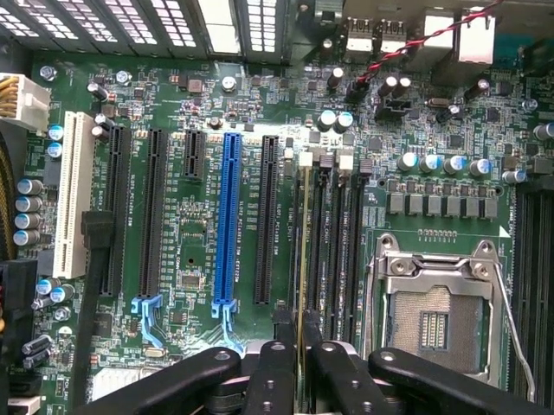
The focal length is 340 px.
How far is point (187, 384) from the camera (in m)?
0.084
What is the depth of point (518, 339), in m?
0.186
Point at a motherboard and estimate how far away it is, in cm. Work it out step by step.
Location: (200, 96)
Opposite edges: (24, 233), (513, 242)
Size in pixels = √((513 - 24)² + (242 - 233)²) = 489 px
Actual size ≈ 26.9 cm
Distance = focal length × actual size / size in pixels = 340 × 26.9 / 489 = 18.7 cm
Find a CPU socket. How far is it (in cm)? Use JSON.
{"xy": [433, 321], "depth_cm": 18.7}
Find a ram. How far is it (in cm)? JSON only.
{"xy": [300, 251], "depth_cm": 18.4}
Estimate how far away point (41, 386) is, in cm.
18.5
